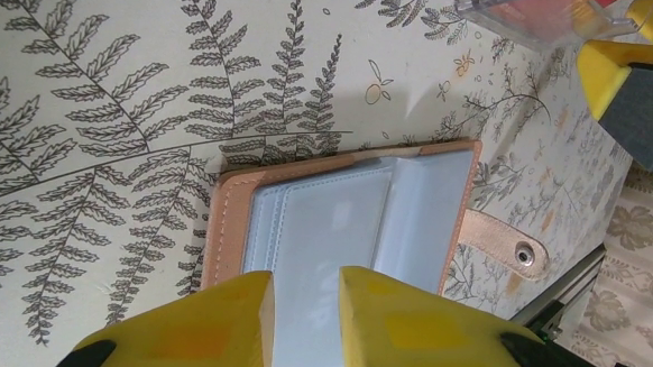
How far in front of the end effector tip, along its axis, is the tan folding leather card holder located at (346, 219)? [millimeters]

approximately 57 mm

How far is the tan folding leather card holder located at (346, 219) laterally from where the fingertips are? [millimeters]

15 mm right

